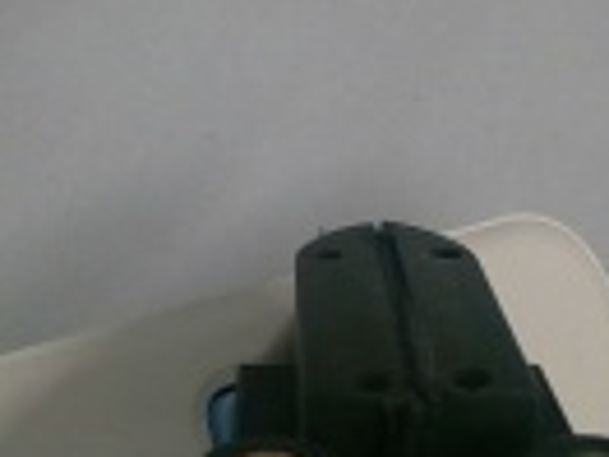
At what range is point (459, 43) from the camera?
17.6cm

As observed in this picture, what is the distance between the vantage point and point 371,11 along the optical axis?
0.558 feet

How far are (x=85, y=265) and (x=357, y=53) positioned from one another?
0.195ft

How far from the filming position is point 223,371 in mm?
103

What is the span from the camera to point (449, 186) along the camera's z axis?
165 mm

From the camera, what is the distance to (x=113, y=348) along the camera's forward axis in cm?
10.3

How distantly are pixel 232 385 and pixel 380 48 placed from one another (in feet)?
0.27

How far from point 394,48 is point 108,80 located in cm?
5.0

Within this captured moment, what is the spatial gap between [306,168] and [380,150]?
0.01 meters

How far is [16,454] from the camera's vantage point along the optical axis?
95 mm

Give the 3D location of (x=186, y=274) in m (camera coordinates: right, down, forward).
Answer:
(-0.017, 0.007, 0.142)

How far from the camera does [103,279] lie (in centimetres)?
13.6

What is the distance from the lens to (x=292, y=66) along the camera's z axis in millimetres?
160

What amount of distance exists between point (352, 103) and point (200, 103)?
0.086ft

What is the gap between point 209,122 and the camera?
151 millimetres

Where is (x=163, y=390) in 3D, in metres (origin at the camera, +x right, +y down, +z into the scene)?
(-0.015, 0.017, 0.103)

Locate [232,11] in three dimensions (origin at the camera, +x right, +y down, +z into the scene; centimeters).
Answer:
(-1.1, -3.4, 15.8)

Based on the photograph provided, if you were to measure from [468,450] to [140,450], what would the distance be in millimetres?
37
